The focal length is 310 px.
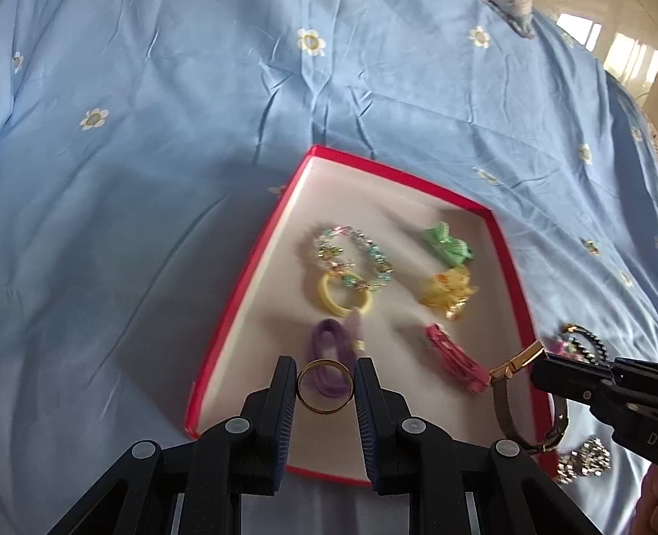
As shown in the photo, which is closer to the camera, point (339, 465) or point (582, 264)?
point (339, 465)

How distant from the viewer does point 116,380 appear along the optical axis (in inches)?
5.26

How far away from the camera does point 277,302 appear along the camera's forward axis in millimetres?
197

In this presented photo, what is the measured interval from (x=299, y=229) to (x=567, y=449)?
0.932 feet

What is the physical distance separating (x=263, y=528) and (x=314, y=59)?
49.2cm

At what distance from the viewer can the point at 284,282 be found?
210 millimetres

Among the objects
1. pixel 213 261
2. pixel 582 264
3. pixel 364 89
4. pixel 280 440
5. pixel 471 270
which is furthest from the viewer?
pixel 364 89

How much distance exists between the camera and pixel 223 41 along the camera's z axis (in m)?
0.342

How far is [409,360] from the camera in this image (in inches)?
7.53

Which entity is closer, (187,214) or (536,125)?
(187,214)

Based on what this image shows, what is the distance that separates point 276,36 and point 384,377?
1.436 ft

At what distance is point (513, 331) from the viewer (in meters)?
0.224

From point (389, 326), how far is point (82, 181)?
334 mm

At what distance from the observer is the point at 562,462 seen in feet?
0.493

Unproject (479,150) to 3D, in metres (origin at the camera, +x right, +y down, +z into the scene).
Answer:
(0.248, -0.196, 0.450)

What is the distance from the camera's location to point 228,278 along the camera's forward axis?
194 millimetres

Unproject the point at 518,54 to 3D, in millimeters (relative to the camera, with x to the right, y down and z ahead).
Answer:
(370, -428, 424)
